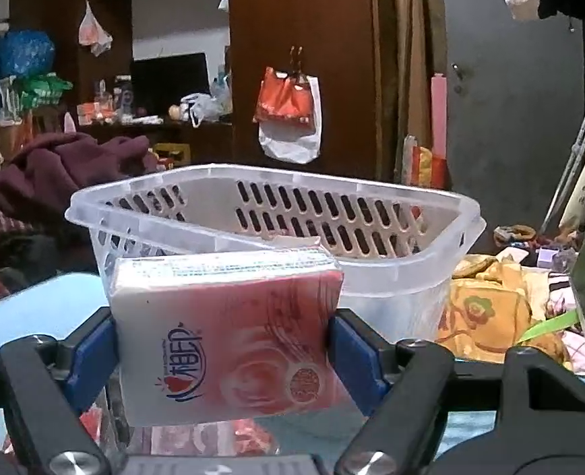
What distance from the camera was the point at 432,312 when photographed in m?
0.334

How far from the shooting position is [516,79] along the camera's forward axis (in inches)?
92.77

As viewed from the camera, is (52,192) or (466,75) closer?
(52,192)

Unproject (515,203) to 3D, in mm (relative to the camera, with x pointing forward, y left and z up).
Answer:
(2517, -1206, 160)

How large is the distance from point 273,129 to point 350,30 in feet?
2.099

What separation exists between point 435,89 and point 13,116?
2.608 metres

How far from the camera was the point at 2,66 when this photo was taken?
9.283 feet

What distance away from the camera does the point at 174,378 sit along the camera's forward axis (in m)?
0.127

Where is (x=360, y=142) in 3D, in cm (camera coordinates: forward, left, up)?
(244.3, -34.3, 46.4)

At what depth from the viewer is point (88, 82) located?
121.11 inches

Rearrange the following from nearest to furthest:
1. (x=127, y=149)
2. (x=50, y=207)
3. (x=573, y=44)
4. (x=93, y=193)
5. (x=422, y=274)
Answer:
(x=422, y=274)
(x=93, y=193)
(x=50, y=207)
(x=127, y=149)
(x=573, y=44)

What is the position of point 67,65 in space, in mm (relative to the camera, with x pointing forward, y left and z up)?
(3029, 1520, 1165)

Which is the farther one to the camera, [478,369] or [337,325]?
[337,325]

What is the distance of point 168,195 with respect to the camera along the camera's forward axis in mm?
470

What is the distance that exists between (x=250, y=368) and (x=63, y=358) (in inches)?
1.99

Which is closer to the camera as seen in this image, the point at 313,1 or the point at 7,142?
the point at 313,1

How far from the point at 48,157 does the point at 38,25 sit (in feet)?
8.713

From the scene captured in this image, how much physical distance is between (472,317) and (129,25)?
3.291 meters

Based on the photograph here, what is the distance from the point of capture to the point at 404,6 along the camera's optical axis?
8.198ft

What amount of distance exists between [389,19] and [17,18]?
2714 millimetres

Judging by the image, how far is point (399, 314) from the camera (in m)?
0.270

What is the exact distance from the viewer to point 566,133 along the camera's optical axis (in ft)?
7.665

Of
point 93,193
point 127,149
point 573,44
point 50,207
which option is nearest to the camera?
point 93,193
